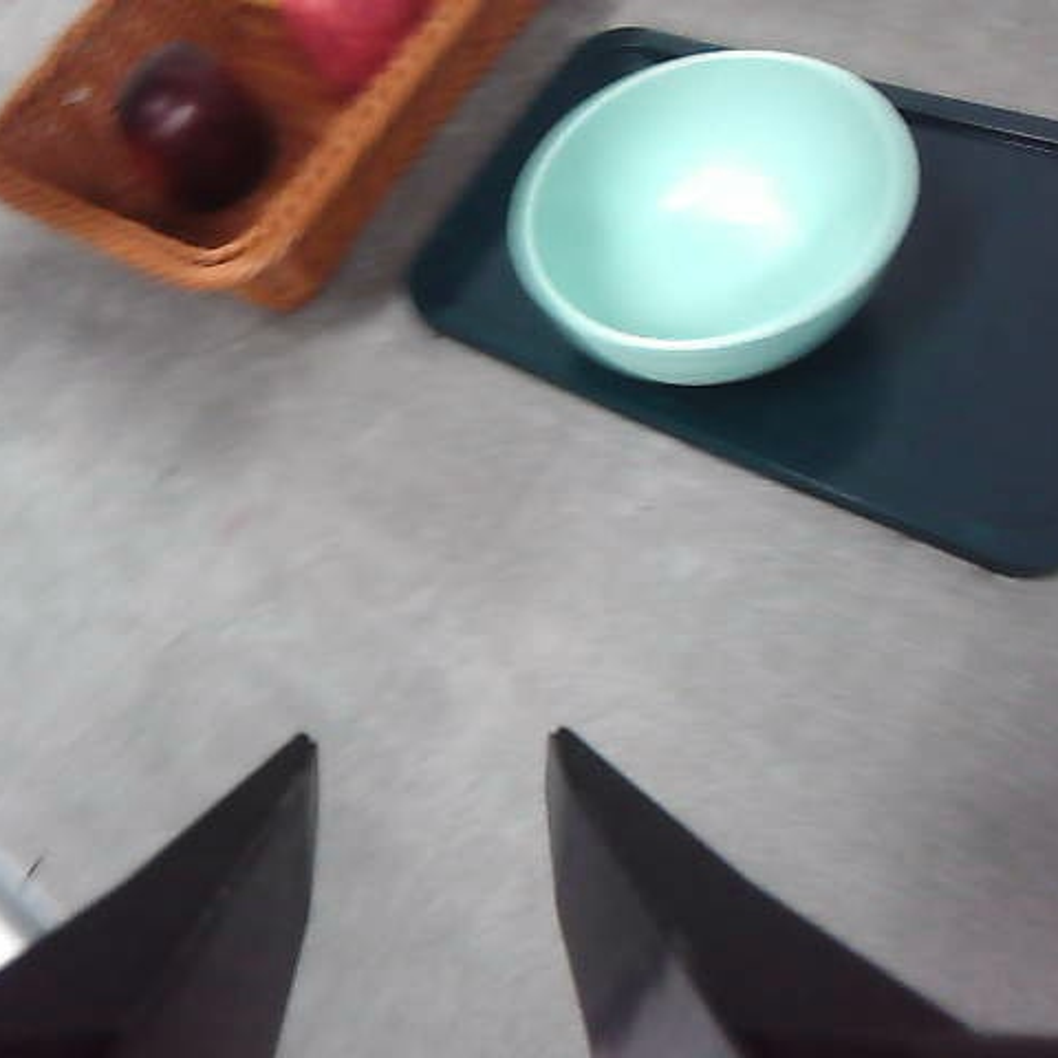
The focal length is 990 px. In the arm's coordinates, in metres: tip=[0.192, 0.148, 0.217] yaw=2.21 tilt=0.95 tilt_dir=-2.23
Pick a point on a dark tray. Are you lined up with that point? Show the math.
Dark tray: pixel (955, 417)
Spot straight below the gripper: (667, 957)
Error right in the picture ≈ 0.110 m
Error up in the picture ≈ 0.154 m
Picture right, in the arm's axes = (cos(yaw), sin(yaw)) = (cos(2.21), sin(2.21)) = (-0.597, 0.803)
Picture up, in the arm's axes = (-sin(yaw), cos(yaw)) = (-0.803, -0.597)
Move = error right × picture right + error up × picture up = 0.110 × (-0.597, 0.803) + 0.154 × (-0.803, -0.597) = (-0.189, -0.004) m
Target = tip + move = (0.192, 0.148) + (-0.189, -0.004) = (0.003, 0.144) m
Distance to move = √((-0.189)² + (-0.004)²) = 0.189 m
Lined up (within 0.02 m)? 0.189 ≥ 0.02, so no
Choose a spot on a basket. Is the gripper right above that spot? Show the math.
Basket: pixel (54, 159)
Spot straight below the gripper: (667, 957)
Error right in the picture ≈ -0.236 m
Error up in the picture ≈ 0.348 m
Picture right, in the arm's axes = (cos(yaw), sin(yaw)) = (cos(2.21), sin(2.21)) = (-0.597, 0.803)
Picture up, in the arm's axes = (-sin(yaw), cos(yaw)) = (-0.803, -0.597)
Move = error right × picture right + error up × picture up = -0.236 × (-0.597, 0.803) + 0.348 × (-0.803, -0.597) = (-0.139, -0.397) m
Target = tip + move = (0.192, 0.148) + (-0.139, -0.397) = (0.053, -0.249) m
Distance to move = √((-0.139)² + (-0.397)²) = 0.421 m
Lined up (within 0.02 m)? 0.421 ≥ 0.02, so no
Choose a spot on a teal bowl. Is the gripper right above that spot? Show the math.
Teal bowl: pixel (710, 214)
Spot straight below the gripper: (667, 957)
Error right in the picture ≈ 0.049 m
Error up in the picture ≈ 0.253 m
Picture right, in the arm's axes = (cos(yaw), sin(yaw)) = (cos(2.21), sin(2.21)) = (-0.597, 0.803)
Picture up, in the arm's axes = (-sin(yaw), cos(yaw)) = (-0.803, -0.597)
Move = error right × picture right + error up × picture up = 0.049 × (-0.597, 0.803) + 0.253 × (-0.803, -0.597) = (-0.232, -0.112) m
Target = tip + move = (0.192, 0.148) + (-0.232, -0.112) = (-0.040, 0.036) m
Distance to move = √((-0.232)² + (-0.112)²) = 0.258 m
Lined up (within 0.02 m)? 0.258 ≥ 0.02, so no
